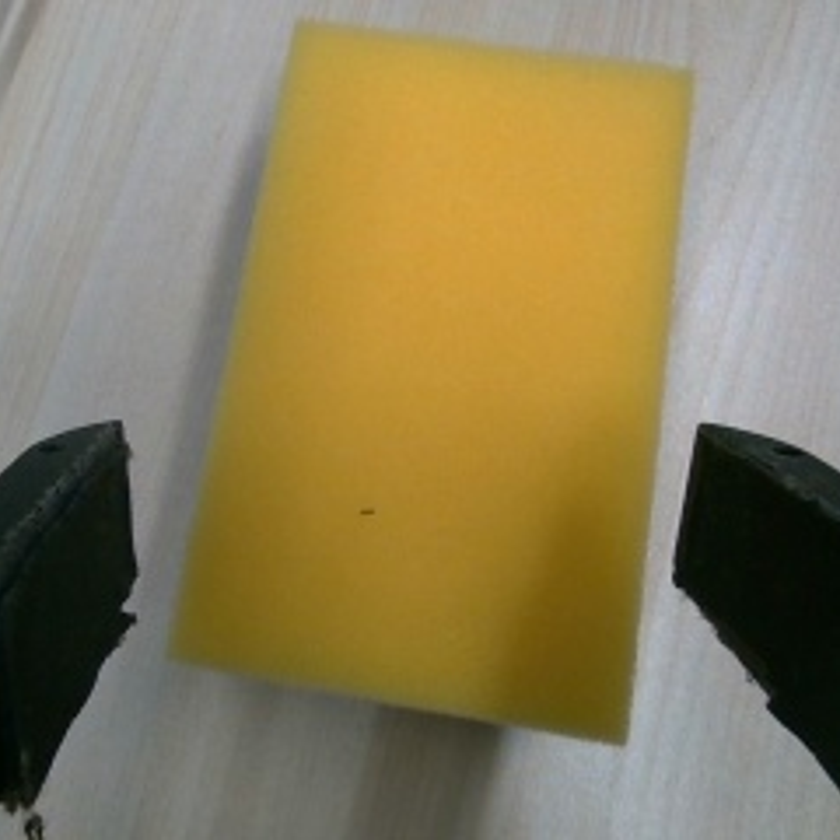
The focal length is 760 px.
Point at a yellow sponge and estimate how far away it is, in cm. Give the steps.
Location: (425, 516)
Opposite edges: (397, 700), (507, 52)
Size in the image = √((507 − 397)² + (700 − 52)²) = 657 px
True size ≈ 10.9 cm
Depth = focal length × true size / size in the image = 760 × 10.9 / 657 = 12.6 cm
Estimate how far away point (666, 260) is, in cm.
12.5
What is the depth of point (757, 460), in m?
0.085
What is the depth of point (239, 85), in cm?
16.8
